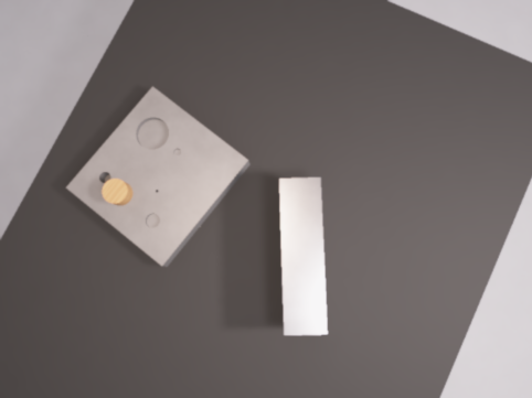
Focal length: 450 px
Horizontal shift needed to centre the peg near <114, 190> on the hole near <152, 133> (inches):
4.1
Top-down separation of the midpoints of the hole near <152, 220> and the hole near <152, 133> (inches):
5.3
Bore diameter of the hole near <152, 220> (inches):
0.9
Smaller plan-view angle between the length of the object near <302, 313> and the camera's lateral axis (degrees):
89
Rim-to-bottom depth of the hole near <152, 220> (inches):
0.2
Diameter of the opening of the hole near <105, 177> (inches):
0.7
